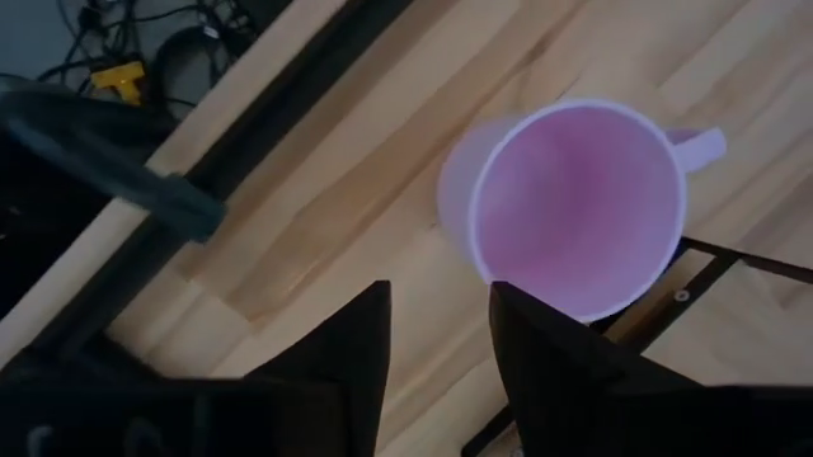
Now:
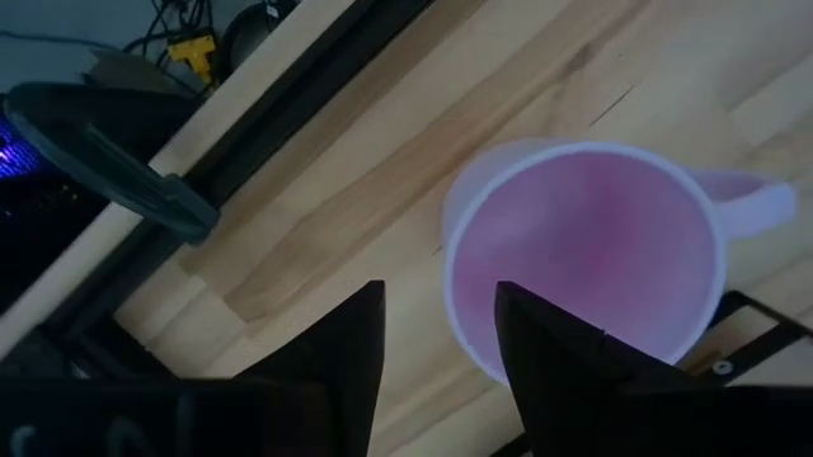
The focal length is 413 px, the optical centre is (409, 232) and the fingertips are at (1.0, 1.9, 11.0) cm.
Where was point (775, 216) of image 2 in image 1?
[713, 155]
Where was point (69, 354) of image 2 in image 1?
[67, 373]
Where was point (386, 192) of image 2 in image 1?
[379, 178]
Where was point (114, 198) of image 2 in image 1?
[122, 195]
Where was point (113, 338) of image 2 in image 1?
[111, 353]
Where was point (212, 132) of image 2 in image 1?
[210, 133]
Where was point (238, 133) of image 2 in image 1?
[236, 131]
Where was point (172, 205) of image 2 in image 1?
[177, 202]
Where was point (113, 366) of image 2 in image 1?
[114, 381]
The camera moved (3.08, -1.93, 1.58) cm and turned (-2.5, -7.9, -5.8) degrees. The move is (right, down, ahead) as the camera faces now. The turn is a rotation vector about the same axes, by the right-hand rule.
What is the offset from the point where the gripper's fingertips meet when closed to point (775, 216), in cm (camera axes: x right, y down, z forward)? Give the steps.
Same point in image 1: (713, 155)
Lens distortion: small
Without the rotation = (713, 155) rotated by (2.5, 7.9, 5.8) degrees = (823, 164)
Shift in y = 164 - 216 = -52 px
Pixels from centre = 164 - 232 = -68 px
Depth = (focal length · move down - pixels from centre · move ahead) / shift = (413 · (-1.93) - (-68) · 1.58) / (-52) = (-797.09 - (-107.44)) / (-52) = -689.65 / (-52) = 13.3 cm
Right of the camera ≈ 12.0 cm
Down from the camera ≈ -0.5 cm
From the fingertips = (right, down, depth) - fingertips = (12.0, -0.5, 13.3) - (1.0, 1.9, 11.0) = (11.0, -2.4, 2.3) cm
Between the fingers? no
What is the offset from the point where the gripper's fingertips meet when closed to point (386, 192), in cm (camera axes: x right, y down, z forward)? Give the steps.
Same point in image 1: (379, 178)
Lens distortion: small
Without the rotation = (379, 178) rotated by (2.5, 7.9, 5.8) degrees = (443, 160)
Shift in x = 443 - 386 = 57 px
Pixels from centre = 443 - 409 = 34 px
Depth = (focal length · move right - pixels from centre · move ahead) / shift = (413 · 3.08 - 34 · 1.58) / 57 = (1272.04 - 53.72) / 57 = 1218.32 / 57 = 21.4 cm
Right of the camera = (x - centre x) · depth / focal length = (386 - 409) · 21.4 / 413 = -1.2 cm
Down from the camera = (y - centre y) · depth / focal length = (192 - 232) · 21.4 / 413 = -2.1 cm
From the fingertips = (right, down, depth) - fingertips = (-1.2, -2.1, 21.4) - (1.0, 1.9, 11.0) = (-2.2, -4.0, 10.4) cm
Between the fingers? no
